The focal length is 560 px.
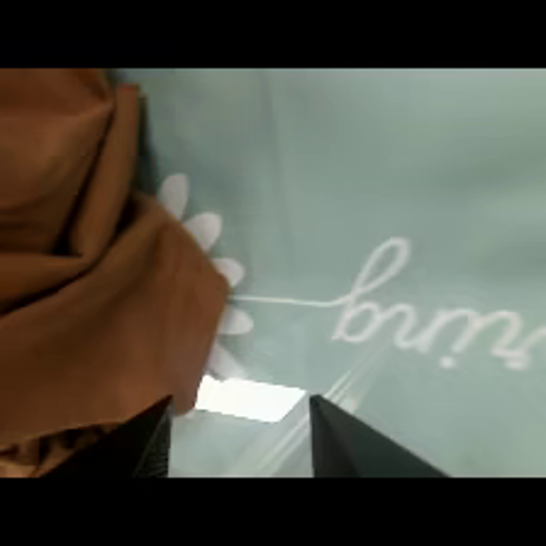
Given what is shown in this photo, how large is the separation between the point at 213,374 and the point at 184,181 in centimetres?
9.0

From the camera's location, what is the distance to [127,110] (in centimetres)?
23.2

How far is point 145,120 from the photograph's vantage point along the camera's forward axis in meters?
0.23

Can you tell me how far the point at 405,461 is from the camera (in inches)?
5.52

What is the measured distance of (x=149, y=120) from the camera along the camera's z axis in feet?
0.76

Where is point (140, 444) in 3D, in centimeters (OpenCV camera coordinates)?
(-2.6, 3.8, 15.0)

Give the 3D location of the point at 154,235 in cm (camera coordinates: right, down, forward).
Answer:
(-3.6, -3.0, 24.7)

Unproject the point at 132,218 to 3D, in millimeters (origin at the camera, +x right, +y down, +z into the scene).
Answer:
(-47, -39, 254)

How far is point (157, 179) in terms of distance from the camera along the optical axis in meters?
0.24

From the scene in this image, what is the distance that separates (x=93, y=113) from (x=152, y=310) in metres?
0.09

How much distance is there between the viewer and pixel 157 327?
263mm

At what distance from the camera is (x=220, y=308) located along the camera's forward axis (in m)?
0.24

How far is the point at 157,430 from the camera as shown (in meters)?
0.16

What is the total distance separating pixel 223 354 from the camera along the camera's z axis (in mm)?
255
